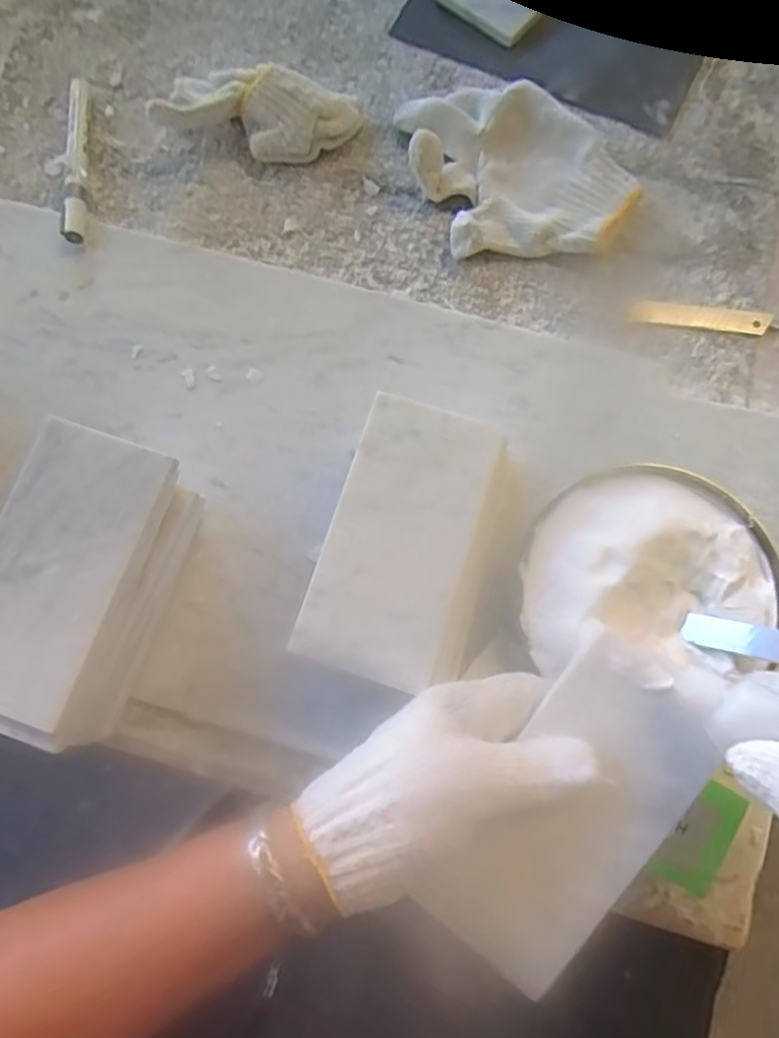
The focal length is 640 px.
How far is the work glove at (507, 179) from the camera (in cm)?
44.9
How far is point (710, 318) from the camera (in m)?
0.441
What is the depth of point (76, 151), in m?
0.454
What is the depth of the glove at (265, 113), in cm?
45.8
